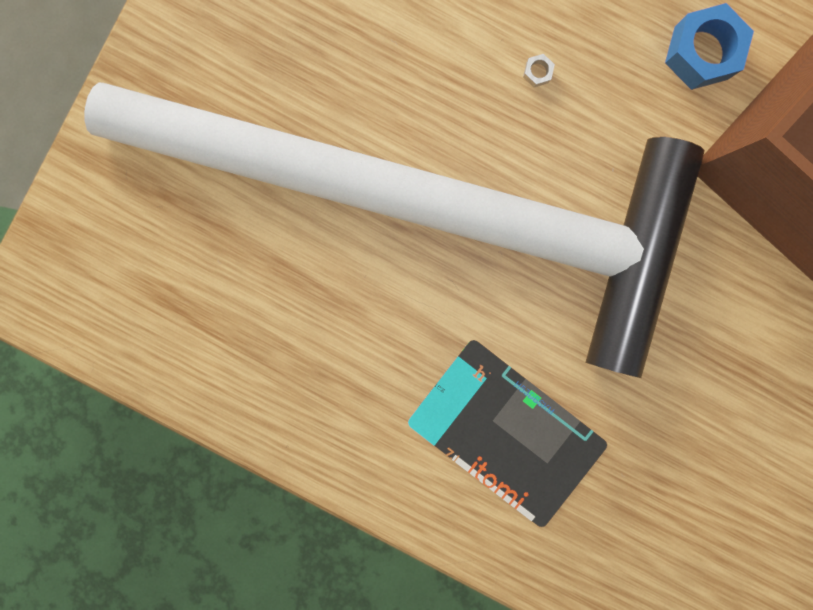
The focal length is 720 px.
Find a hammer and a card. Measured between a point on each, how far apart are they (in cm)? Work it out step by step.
Hammer: pixel (447, 203), depth ≈ 33.0 cm
Card: pixel (507, 433), depth ≈ 35.7 cm
Offset across the image ≈ 11.4 cm
Depth offset = 35.7 - 33.0 = 2.7 cm
Straight-line distance = √(offset across the image² + depth offset²) = √(11.4² + 2.7²) = 11.7 cm
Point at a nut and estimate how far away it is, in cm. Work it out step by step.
Location: (542, 62)
Edge pixels: (534, 87), (542, 54)
Size in pixels = √((542 - 534)² + (87 - 54)²) = 34 px
Real size ≈ 1.6 cm
Depth = focal length · real size / size in pixels = 720 · 1.6 / 34 = 33.9 cm
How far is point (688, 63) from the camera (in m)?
0.338
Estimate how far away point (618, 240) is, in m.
0.331
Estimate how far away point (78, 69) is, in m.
0.801
